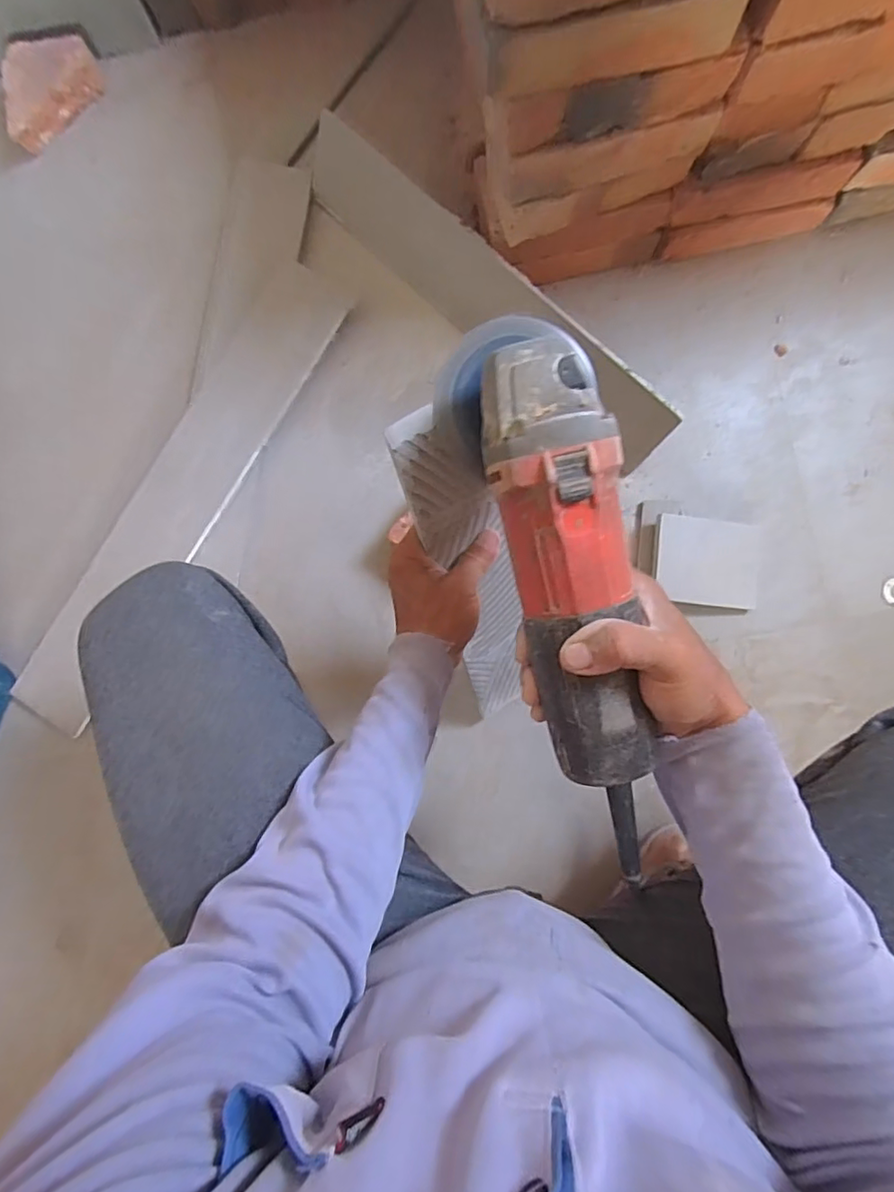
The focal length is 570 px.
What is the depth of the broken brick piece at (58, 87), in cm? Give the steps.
Edge pixels: (37, 39), (37, 154)
Real size: about 14.0 cm
Apparent size = 154 - 39 = 115 px
Depth = focal length * real size / apparent size = 570 * 14.0 / 115 = 69.4 cm
